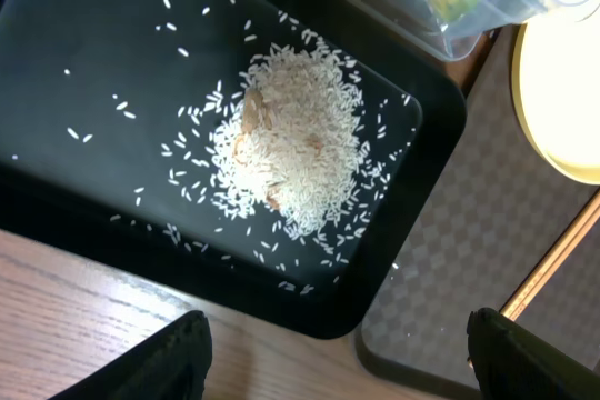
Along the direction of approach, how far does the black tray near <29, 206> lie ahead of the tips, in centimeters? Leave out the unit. 11.3
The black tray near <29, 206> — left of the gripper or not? yes
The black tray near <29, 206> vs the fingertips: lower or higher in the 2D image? higher
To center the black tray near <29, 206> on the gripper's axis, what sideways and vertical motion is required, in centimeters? left 17.7; down 2.1
